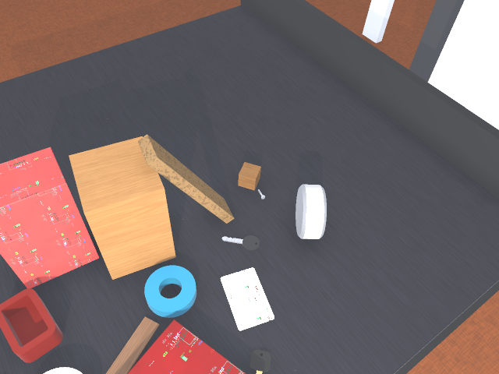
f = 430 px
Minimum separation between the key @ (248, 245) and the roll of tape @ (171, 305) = 8 centimeters
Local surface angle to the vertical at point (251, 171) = 90 degrees
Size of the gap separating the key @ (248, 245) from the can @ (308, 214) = 6 centimeters
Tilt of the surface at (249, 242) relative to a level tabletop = 0 degrees
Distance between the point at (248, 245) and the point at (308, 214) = 11 centimeters
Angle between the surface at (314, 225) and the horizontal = 65 degrees
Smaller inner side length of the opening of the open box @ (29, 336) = 4 centimeters
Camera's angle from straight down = 39 degrees
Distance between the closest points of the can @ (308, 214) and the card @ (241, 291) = 9 centimeters
